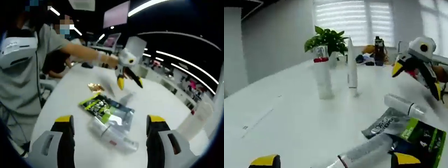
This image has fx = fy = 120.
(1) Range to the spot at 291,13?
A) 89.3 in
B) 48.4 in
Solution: A
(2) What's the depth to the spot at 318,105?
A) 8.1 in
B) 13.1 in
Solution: B
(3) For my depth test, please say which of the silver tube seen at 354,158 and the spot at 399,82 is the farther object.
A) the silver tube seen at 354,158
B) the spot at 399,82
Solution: B
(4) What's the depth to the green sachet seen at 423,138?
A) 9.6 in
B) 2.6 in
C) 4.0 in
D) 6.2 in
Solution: D
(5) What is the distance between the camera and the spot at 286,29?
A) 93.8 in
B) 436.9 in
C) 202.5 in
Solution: A
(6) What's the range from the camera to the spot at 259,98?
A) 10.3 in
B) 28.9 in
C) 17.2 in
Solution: C
